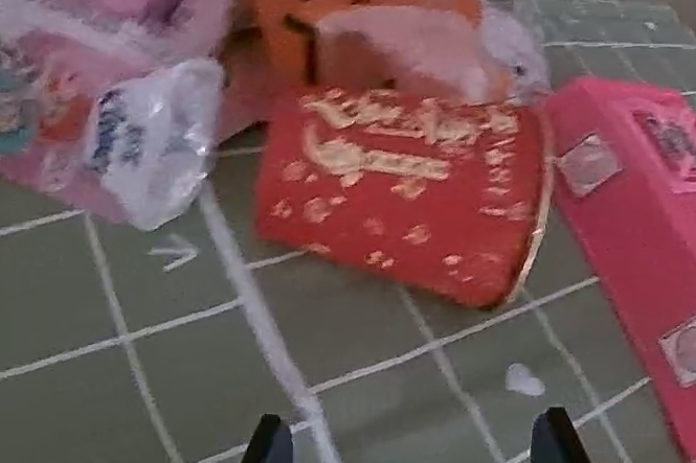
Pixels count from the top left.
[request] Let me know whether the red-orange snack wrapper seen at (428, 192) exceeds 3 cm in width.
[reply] yep
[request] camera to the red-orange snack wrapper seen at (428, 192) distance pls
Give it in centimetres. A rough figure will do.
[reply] The red-orange snack wrapper seen at (428, 192) is at a depth of 18 cm.
